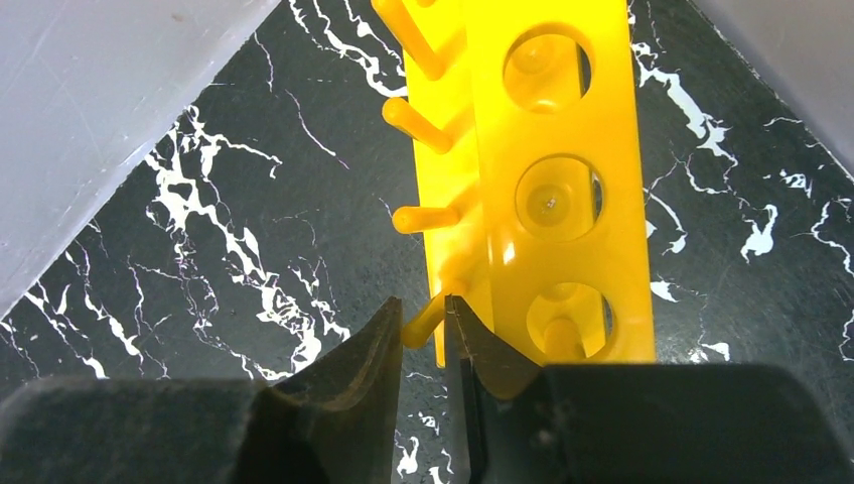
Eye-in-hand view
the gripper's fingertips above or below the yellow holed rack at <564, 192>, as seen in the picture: below
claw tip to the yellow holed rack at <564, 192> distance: 6.3 cm
